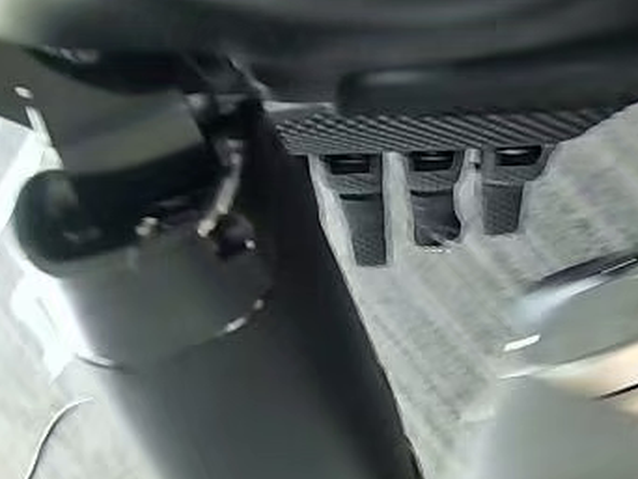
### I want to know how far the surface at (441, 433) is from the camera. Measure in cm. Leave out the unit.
68.7

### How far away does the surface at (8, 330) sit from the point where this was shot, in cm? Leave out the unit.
105.0

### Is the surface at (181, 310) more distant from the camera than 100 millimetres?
no

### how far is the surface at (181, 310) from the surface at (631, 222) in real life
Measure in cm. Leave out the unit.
62.0

